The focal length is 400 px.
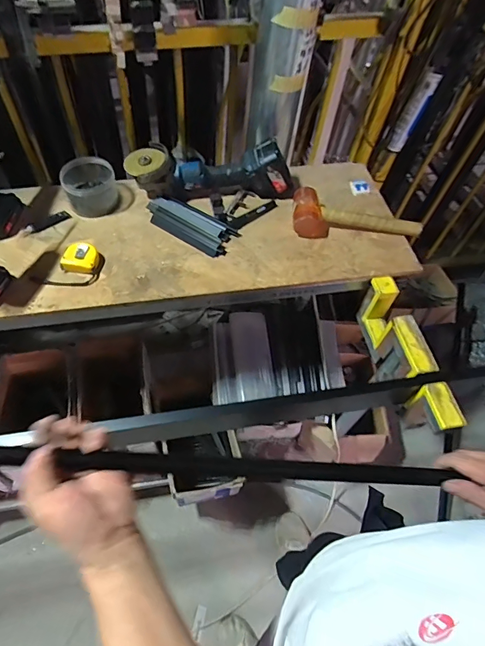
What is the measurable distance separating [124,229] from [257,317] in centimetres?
50.0

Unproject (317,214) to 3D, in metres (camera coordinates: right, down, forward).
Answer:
(0.159, -0.233, 0.890)

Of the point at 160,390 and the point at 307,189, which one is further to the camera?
the point at 160,390

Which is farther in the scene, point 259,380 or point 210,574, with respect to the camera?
point 210,574

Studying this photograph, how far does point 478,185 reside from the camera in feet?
6.17

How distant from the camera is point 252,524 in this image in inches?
55.14

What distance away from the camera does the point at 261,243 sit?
90.7cm

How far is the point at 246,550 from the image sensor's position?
136.6 cm

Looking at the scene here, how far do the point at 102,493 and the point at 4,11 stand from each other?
0.98 meters

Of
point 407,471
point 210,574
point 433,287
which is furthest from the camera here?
point 433,287

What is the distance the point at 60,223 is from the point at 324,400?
0.68 metres

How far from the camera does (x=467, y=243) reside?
2.04m

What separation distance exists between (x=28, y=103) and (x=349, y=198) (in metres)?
0.84

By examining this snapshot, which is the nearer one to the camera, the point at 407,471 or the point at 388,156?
the point at 407,471

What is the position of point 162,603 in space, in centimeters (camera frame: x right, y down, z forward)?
(-7.3, 25.6, 35.6)

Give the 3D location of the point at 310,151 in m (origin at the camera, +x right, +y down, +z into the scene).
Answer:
(0.362, -0.925, 2.245)

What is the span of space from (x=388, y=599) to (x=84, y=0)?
1274mm

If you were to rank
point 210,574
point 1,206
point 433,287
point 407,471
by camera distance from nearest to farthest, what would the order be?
1. point 407,471
2. point 1,206
3. point 210,574
4. point 433,287

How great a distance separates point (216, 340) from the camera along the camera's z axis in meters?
1.23

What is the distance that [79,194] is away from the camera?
873 millimetres

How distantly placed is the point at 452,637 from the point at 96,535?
0.28 m

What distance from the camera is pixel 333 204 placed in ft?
3.15

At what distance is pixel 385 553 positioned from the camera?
0.36m
